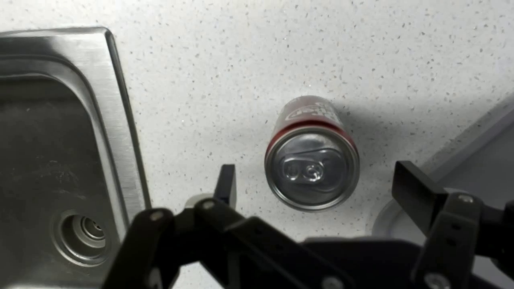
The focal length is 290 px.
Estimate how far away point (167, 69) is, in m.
0.269
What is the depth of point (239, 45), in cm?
25.5
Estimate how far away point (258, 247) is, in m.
0.085
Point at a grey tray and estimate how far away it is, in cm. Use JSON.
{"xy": [475, 171], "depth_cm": 25.8}
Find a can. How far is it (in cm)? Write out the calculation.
Location: (311, 157)
Edges: (266, 176), (349, 135)
Size in the image = sqrt((349 - 266)**2 + (176 - 135)**2) = 93 px
Physical size ~ 5.4 cm
Depth = focal length * physical size / size in the image = 290 * 5.4 / 93 = 16.8 cm
